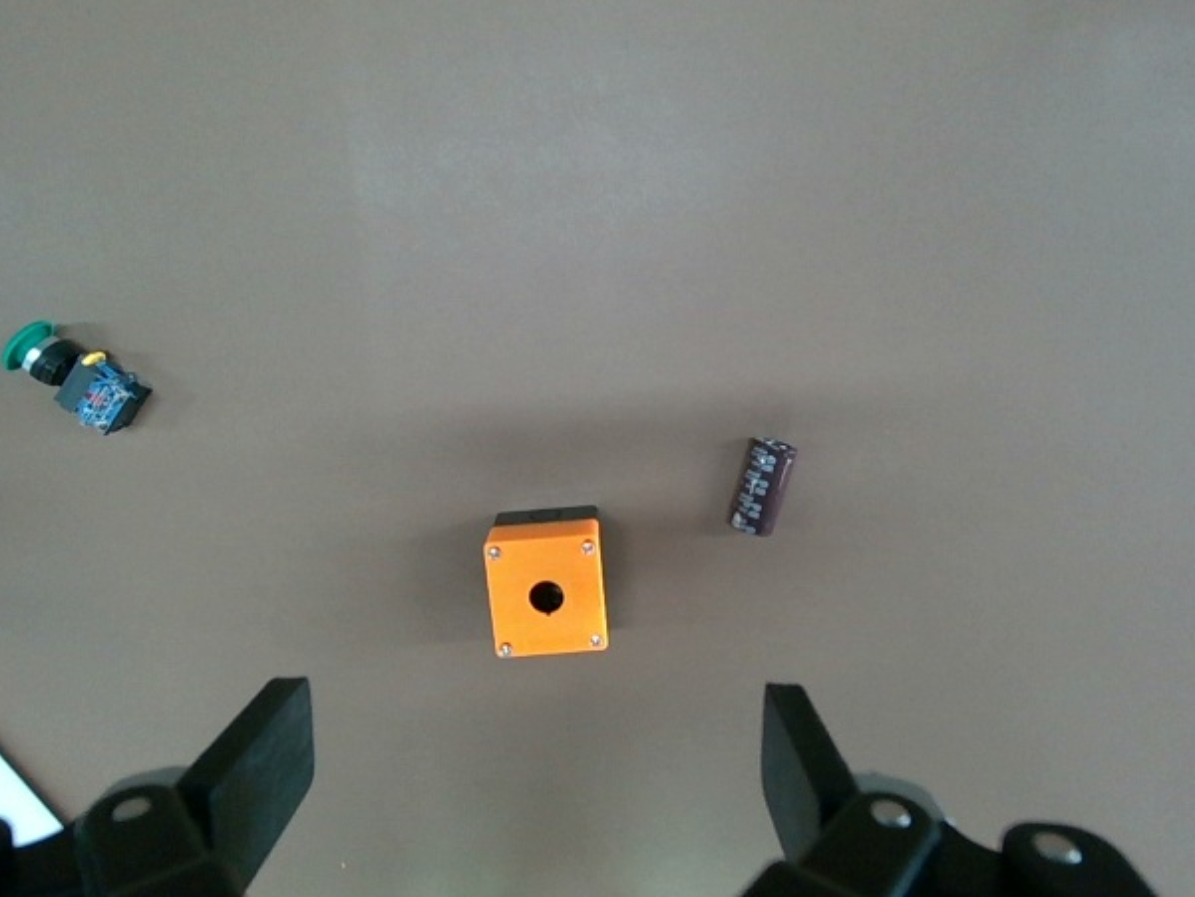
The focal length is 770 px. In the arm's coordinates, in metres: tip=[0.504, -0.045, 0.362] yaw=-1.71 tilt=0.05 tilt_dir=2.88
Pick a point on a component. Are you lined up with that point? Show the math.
Component: pixel (543, 567)
Spot straight below the gripper: (577, 422)
Error right in the picture ≈ -0.022 m
Error up in the picture ≈ -0.081 m
Picture right, in the arm's axes = (cos(yaw), sin(yaw)) = (cos(-1.71), sin(-1.71)) = (-0.139, -0.990)
Picture up, in the arm's axes = (-sin(yaw), cos(yaw)) = (0.990, -0.139)
Move = error right * picture right + error up * picture up = -0.022 * (-0.139, -0.990) + (-0.081) * (0.990, -0.139) = (-0.077, 0.033) m
Goal = tip + move = (0.504, -0.045) + (-0.077, 0.033) = (0.427, -0.012) m
Length of the move = sqrt((-0.077)^2 + 0.033^2) = 0.084 m
Lined up (within 0.02 m)? 0.084 >= 0.02, so no
